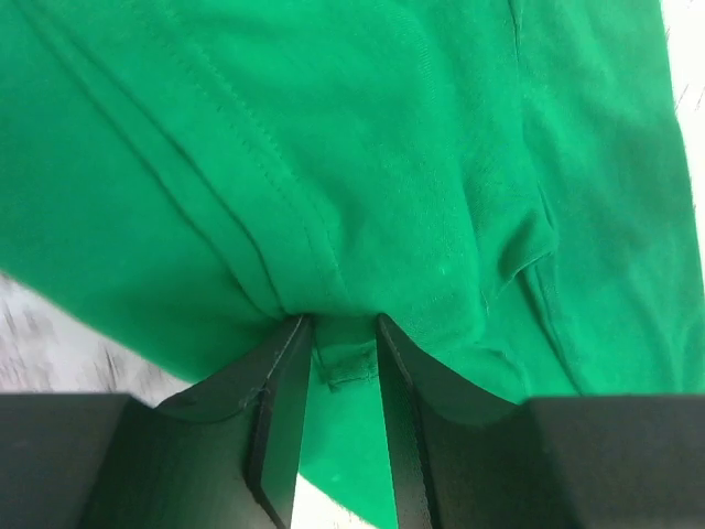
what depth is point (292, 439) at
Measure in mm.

Somewhere near 104mm.

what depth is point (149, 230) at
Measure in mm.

Somewhere near 117mm.

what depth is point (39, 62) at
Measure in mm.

Somewhere near 98mm.

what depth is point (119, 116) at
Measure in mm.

Somewhere near 107mm.

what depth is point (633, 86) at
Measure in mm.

Somewhere near 183mm.

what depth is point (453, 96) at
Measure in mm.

Somewhere near 142mm.

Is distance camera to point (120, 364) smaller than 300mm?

Yes.

